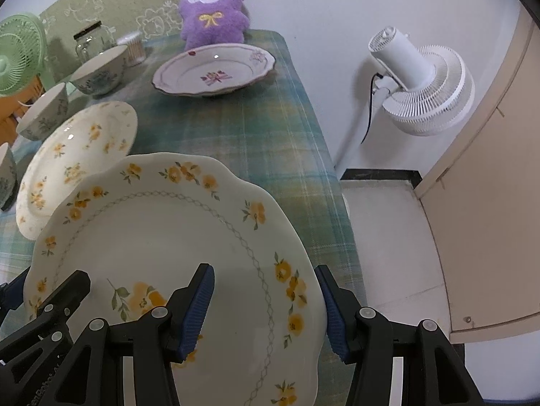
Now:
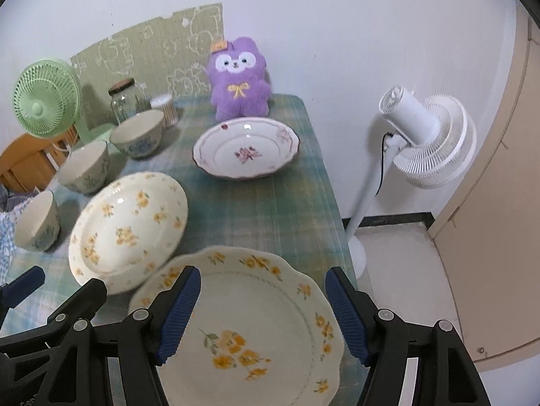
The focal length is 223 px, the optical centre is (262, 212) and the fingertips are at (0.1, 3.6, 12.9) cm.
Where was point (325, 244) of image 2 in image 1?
[305, 166]
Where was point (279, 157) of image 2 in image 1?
[251, 76]
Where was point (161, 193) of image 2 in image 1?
[113, 121]
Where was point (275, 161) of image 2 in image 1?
[246, 79]
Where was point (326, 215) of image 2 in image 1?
[306, 136]
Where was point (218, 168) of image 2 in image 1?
[178, 88]
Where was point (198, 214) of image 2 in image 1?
[152, 138]
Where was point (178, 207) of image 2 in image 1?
[126, 129]
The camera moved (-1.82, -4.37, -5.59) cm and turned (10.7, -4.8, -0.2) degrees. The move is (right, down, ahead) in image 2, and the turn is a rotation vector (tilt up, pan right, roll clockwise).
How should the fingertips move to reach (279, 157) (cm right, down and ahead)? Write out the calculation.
Same point in image 1: (251, 76)
Lens distortion: too large to triangulate
Depth ≈ 35.4 cm
Right of the camera ≈ 2.8 cm
Down from the camera ≈ -9.0 cm
Offset = (right, down, depth) - fingertips = (2.8, -9.0, 35.4) - (0.1, 3.6, 12.9) = (2.7, -12.6, 22.5) cm
Is that point where the fingertips would close? no
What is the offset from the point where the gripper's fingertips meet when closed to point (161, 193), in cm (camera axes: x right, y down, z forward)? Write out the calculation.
Same point in image 1: (113, 121)
Lens distortion: too large to triangulate
Depth ≈ 29.7 cm
Right of the camera ≈ -14.5 cm
Down from the camera ≈ -2.7 cm
Offset = (right, down, depth) - fingertips = (-14.5, -2.7, 29.7) - (0.1, 3.6, 12.9) = (-14.6, -6.3, 16.8) cm
Is that point where the fingertips would close? no
